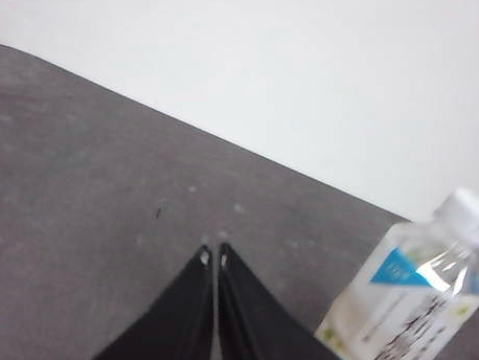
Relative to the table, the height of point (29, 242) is 0 mm.
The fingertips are 218 mm off the table.
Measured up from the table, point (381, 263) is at 161 mm.
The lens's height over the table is 289 mm.
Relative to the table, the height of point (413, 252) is 178 mm.
